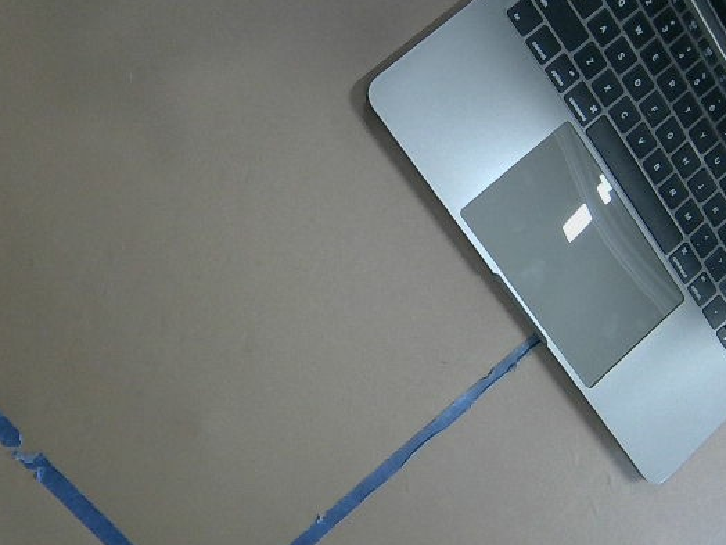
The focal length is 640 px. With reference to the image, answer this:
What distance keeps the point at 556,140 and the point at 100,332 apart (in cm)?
26.9

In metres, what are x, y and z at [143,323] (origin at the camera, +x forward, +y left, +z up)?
(0.327, 0.111, -0.026)

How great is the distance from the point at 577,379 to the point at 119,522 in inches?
10.53

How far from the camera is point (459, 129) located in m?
0.356

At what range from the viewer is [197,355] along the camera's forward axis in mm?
335

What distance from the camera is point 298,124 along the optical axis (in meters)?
0.336

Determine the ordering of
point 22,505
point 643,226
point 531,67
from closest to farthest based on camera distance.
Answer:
point 22,505 → point 531,67 → point 643,226

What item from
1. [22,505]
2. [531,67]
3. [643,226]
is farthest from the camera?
[643,226]

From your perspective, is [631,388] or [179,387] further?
[631,388]

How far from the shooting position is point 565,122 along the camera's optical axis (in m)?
0.371

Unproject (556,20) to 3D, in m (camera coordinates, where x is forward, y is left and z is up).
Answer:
(0.364, -0.110, 0.144)

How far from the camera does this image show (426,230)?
1.178 ft

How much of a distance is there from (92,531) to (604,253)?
322 mm

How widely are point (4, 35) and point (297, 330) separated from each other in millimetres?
199

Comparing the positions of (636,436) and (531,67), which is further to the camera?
(636,436)

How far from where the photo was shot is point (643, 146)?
1.264 ft

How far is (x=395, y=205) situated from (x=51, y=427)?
0.209m

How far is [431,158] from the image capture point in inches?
13.92

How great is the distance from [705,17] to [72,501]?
45.2 cm

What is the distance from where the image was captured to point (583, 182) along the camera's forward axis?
378mm

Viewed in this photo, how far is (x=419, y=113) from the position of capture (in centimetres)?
35.0

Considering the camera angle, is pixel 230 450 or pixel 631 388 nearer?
pixel 230 450

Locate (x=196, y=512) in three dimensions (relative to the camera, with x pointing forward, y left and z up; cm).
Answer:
(34.3, 8.8, -12.7)
